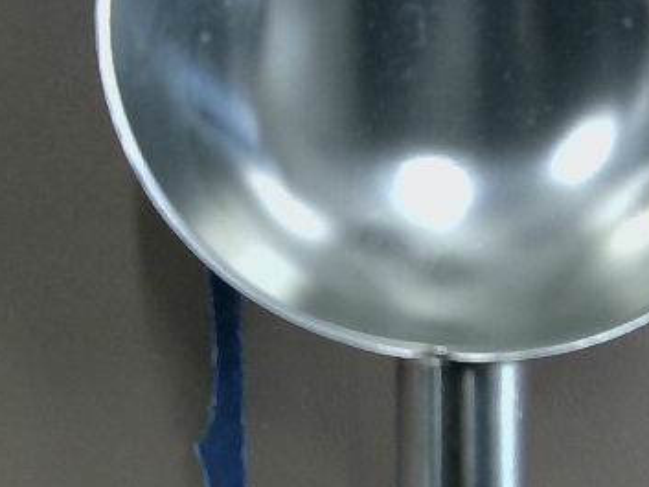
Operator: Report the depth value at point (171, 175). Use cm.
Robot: 12.0 centimeters
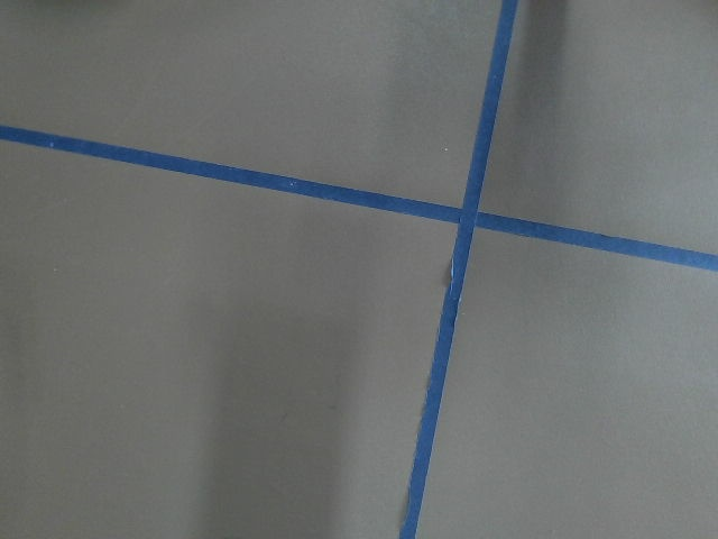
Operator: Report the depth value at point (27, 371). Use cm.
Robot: 35.1 centimeters
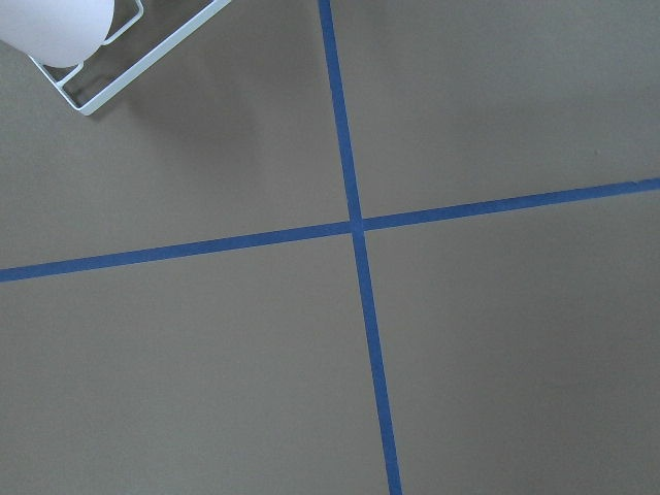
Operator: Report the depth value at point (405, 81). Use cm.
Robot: 38.7 centimeters
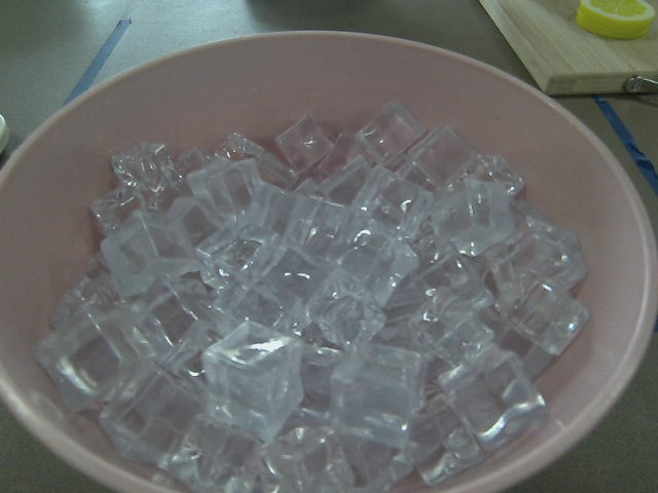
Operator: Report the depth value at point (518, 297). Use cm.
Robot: 16.3 centimeters
